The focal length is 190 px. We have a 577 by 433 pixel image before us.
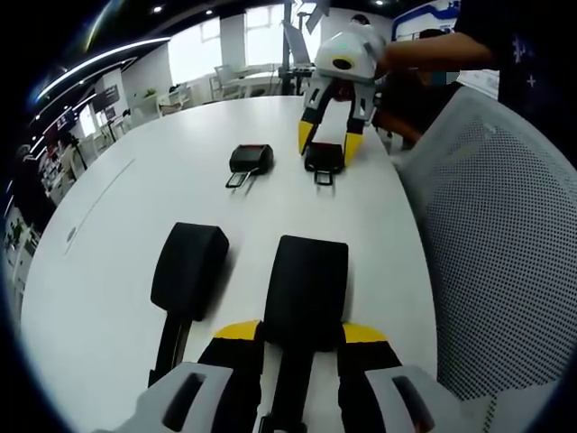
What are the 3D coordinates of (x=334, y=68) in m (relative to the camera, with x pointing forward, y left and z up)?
(0.173, -0.049, 0.205)

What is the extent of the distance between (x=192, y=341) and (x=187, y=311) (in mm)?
29

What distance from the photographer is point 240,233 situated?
0.178m

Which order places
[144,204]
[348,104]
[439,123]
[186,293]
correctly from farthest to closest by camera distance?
[348,104] > [144,204] > [439,123] > [186,293]

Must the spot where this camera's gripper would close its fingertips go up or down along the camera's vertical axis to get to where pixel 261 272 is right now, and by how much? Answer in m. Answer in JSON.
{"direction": "up", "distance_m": 0.023}

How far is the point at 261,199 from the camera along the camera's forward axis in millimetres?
206

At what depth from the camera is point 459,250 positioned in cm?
14.1

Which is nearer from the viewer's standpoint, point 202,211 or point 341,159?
point 202,211

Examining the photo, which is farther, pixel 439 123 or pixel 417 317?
pixel 439 123

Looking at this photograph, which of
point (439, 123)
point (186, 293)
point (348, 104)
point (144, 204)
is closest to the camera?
point (186, 293)

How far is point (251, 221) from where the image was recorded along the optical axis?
0.187m

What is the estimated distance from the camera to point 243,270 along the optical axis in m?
0.154

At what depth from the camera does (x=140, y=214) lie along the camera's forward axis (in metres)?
0.197

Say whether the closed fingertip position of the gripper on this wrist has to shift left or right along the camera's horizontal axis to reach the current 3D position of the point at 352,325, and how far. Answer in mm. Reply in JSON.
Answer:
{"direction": "right", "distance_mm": 31}

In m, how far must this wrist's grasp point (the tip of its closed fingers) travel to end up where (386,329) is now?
0.069

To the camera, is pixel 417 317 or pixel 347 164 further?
pixel 347 164

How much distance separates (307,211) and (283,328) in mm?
122

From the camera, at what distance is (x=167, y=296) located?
0.112 m

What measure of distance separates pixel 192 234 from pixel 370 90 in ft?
0.892

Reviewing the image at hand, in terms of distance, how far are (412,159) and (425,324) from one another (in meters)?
0.223

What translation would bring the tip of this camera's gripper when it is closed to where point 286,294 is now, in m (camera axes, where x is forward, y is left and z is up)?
(0.000, 0.010, 0.018)

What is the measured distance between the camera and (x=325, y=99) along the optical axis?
0.223m

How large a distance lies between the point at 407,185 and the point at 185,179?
12.84 inches

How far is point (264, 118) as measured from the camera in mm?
384

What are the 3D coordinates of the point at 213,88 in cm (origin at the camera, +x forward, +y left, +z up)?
(310.7, 186.7, 316.4)

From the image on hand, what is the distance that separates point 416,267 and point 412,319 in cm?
5.2

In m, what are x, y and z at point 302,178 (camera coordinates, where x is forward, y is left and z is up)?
(0.231, -0.008, 0.064)
